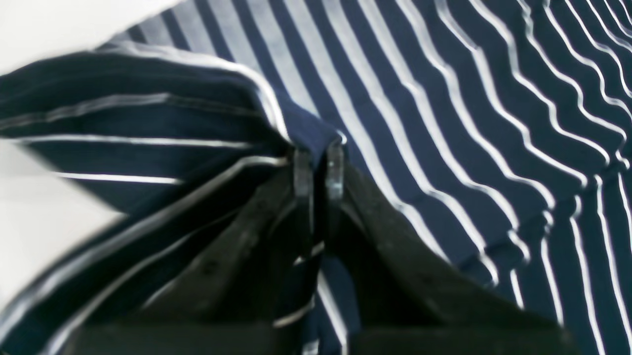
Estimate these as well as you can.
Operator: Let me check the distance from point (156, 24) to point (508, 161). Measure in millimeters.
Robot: 290 mm
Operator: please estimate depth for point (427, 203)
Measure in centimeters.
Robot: 19.9 cm
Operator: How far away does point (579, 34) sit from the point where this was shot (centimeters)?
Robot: 20.7 cm
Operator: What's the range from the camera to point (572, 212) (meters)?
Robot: 0.194 m
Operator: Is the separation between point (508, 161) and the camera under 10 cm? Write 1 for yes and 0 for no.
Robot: 0
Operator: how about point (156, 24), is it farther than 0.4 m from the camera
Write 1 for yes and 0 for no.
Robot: 0
